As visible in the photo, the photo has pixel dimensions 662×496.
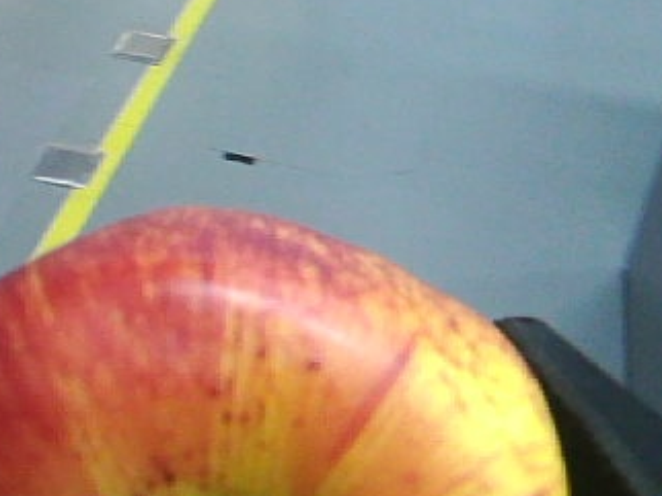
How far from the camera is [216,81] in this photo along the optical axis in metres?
2.147

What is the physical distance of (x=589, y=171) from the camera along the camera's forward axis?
6.609 ft

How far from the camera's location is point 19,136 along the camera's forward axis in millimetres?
1960

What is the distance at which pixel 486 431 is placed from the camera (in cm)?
9.3

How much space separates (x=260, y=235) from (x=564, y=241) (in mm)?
1817

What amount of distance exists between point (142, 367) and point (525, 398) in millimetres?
36

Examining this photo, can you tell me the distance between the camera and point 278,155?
1.979 meters

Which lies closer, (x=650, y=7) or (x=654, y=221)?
(x=654, y=221)

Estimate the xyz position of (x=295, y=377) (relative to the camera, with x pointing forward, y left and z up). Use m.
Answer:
(0.088, 0.003, -0.011)

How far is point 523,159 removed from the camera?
202.5cm

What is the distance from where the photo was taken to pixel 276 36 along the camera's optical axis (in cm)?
228.8

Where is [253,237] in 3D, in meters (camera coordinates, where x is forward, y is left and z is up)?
(0.096, 0.007, 0.001)

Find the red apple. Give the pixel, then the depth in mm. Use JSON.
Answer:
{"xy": [190, 433], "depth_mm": 86}

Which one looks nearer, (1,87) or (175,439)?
(175,439)

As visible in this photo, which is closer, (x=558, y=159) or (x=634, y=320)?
(x=634, y=320)

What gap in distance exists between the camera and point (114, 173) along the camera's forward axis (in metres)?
1.902

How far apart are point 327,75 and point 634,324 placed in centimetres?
85.6

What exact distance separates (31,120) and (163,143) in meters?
0.281
